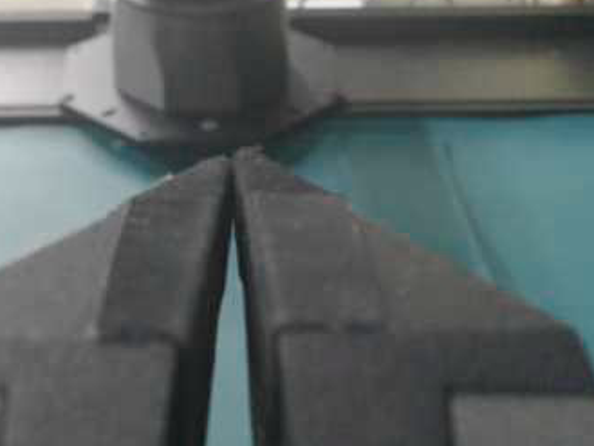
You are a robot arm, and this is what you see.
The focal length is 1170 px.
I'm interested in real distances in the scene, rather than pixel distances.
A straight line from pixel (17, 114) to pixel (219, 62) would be 0.154 m long.
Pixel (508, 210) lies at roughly 0.724 m from the camera.
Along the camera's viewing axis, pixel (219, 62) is 0.761 m out.
